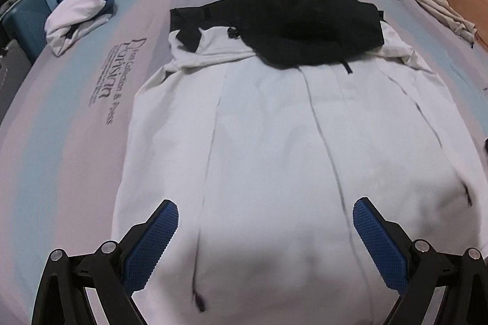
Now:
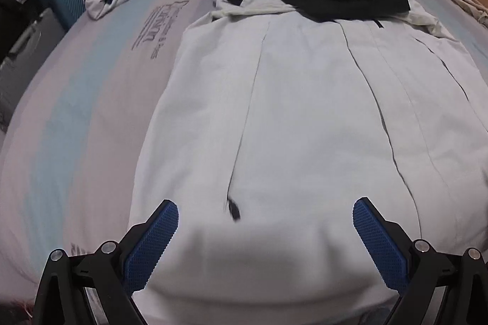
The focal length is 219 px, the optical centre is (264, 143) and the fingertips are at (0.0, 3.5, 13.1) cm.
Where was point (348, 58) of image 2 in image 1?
[310, 123]
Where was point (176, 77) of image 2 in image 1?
[129, 160]
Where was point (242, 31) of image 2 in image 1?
[197, 90]
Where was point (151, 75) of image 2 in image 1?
[107, 147]
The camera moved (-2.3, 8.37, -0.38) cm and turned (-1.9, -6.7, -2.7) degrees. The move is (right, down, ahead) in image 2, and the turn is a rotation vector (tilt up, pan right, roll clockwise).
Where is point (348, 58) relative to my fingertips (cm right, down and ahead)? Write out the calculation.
Same point in image 1: (310, 123)
Lens distortion: too large to triangulate
Estimated depth ≈ 26.2 cm
Right of the camera ≈ 11.2 cm
Down from the camera ≈ -11.3 cm
Offset = (right, down, depth) - fingertips = (11.2, -11.3, 26.2) - (0.0, 3.5, 13.1) = (11.2, -14.8, 13.1) cm
Between the fingers? no
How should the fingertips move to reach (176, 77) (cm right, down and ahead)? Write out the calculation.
Same point in image 1: (129, 160)
Lens distortion: too large to triangulate
Estimated depth ≈ 22.7 cm
Right of the camera ≈ -10.0 cm
Down from the camera ≈ -7.5 cm
Offset = (right, down, depth) - fingertips = (-10.0, -7.5, 22.7) - (0.0, 3.5, 13.1) = (-10.0, -11.0, 9.6) cm
Between the fingers? no
